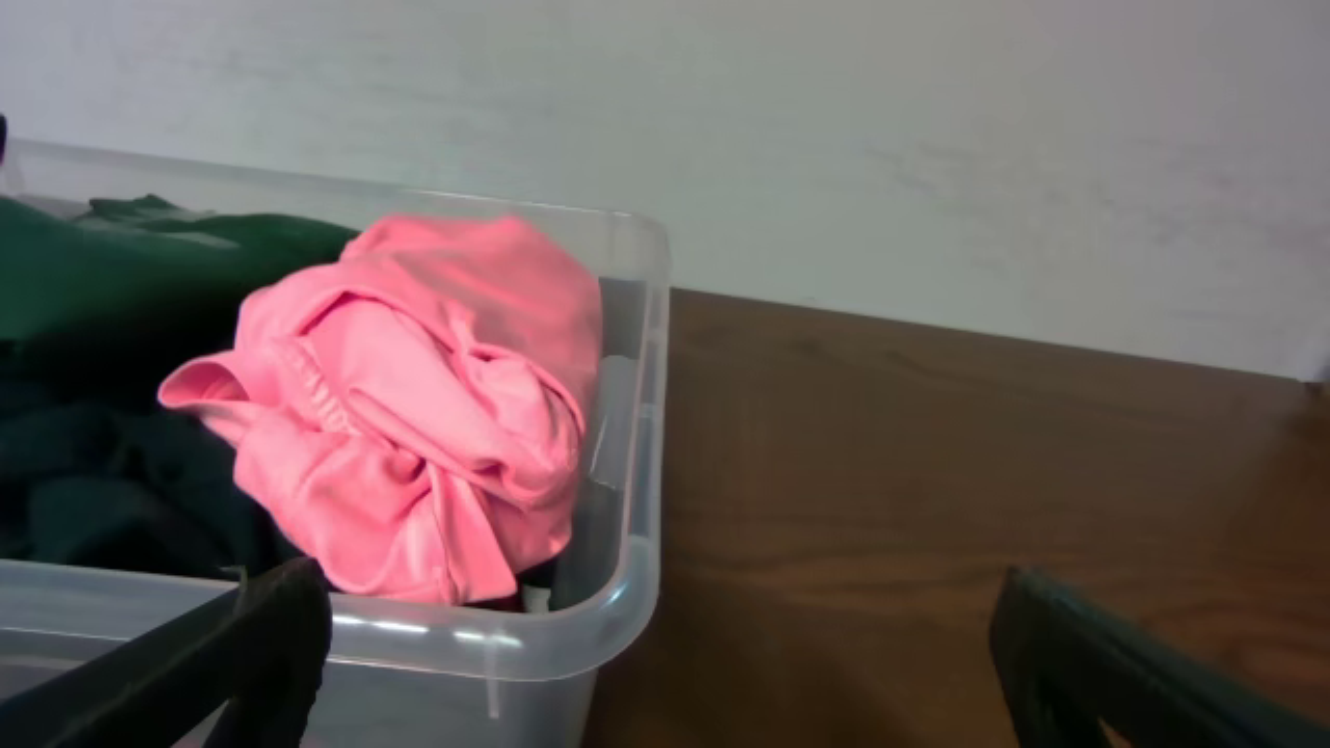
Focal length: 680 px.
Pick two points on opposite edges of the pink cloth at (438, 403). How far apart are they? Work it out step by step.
Real span ≈ 12.2 cm
Edge pixels: (309, 268), (567, 539)
Span in the image = √((567 - 309)² + (539 - 268)²) = 374 px
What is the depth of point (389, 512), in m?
0.17
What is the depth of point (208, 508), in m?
0.17
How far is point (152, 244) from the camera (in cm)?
25.4
